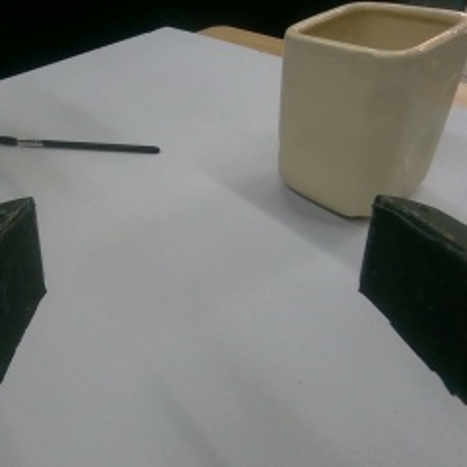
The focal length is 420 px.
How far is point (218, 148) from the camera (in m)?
0.362
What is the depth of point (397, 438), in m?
0.170
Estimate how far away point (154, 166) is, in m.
0.355
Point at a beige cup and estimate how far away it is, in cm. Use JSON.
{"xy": [374, 53], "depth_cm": 20.5}
